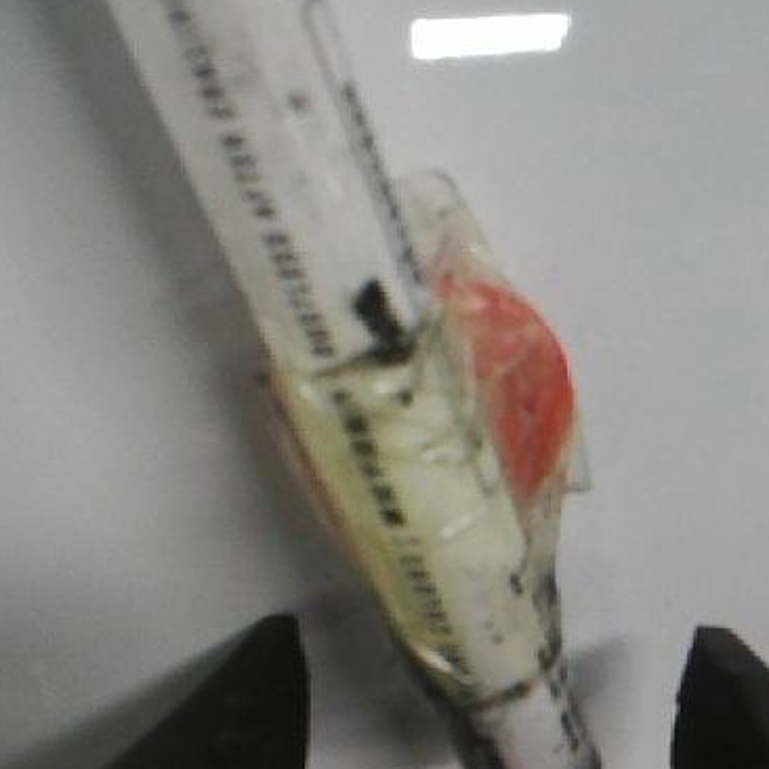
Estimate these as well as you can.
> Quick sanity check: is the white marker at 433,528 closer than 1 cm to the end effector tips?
no
